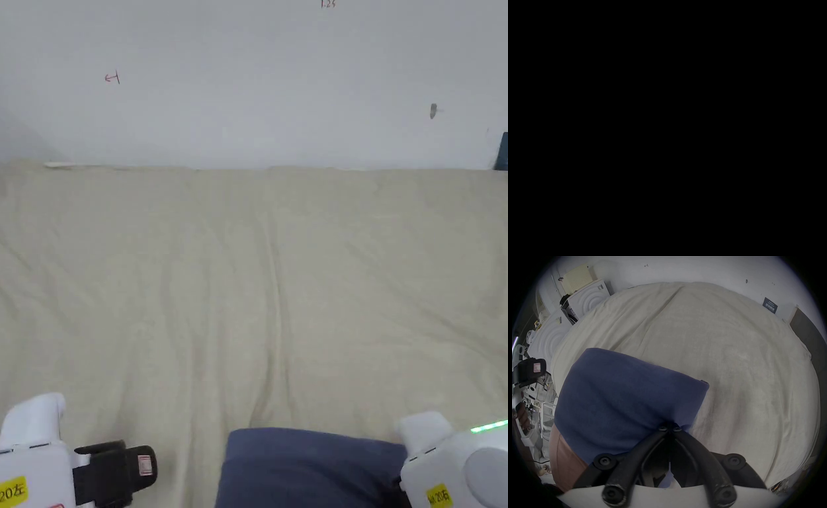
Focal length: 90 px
closest to cam between the folded blue shirt at (622,401) and point (663,340)?
Answer:
The folded blue shirt at (622,401)
How far is point (657,425) from where the picture was taken?
Answer:
10.9 centimetres
What's the range from the camera to point (598,329)?
Answer:
22.8 centimetres
Check whether the distance from the camera to point (723,353) exceeds 30 centimetres.
Answer:
No
How far is point (723,353) away from the folded blue shirt at (622,401)?
Answer:
17.7 centimetres
